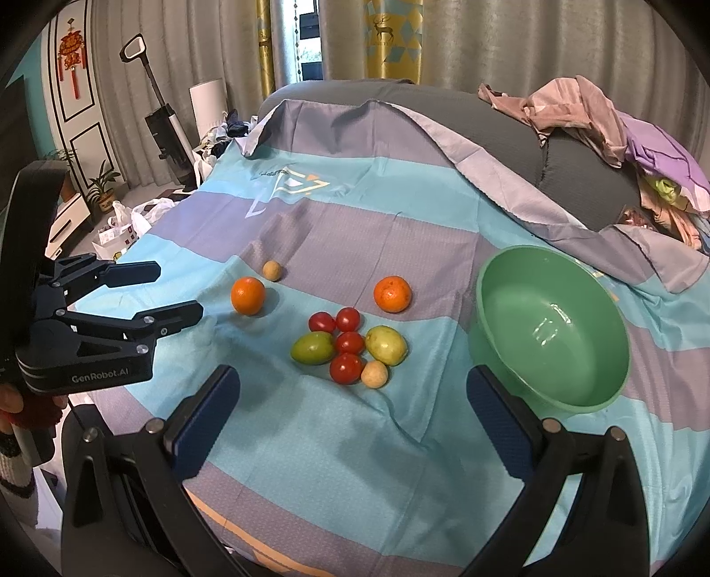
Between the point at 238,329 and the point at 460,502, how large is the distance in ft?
0.91

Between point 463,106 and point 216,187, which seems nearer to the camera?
point 463,106

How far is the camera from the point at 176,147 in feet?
3.46

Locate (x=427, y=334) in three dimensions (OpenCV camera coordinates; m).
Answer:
(0.072, 0.045, 0.268)

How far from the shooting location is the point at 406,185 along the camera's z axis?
0.52 meters

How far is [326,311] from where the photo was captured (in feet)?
1.05

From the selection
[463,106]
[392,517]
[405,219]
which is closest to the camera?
[392,517]

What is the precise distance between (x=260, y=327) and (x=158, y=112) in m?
1.38

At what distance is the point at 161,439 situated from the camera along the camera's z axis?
55 mm

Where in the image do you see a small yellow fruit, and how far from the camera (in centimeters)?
(375, 374), 24.3 centimeters

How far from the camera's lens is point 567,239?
1.197ft

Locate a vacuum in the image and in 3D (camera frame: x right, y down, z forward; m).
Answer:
(164, 124), at (-0.966, -0.831, 0.920)

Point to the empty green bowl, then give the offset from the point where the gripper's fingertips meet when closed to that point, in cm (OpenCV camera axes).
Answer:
[550, 324], offset (24.8, 0.8, 15.3)

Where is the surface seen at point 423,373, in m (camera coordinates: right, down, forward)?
(0.060, 0.076, 0.233)

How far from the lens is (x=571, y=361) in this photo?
0.25 meters

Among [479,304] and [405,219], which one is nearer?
[479,304]

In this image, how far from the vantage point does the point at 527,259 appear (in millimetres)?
281

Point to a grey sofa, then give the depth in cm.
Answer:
(488, 116), 46.1 cm

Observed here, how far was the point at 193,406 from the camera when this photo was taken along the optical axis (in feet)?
0.23

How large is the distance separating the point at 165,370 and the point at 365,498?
0.835ft

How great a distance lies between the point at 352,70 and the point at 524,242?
944mm
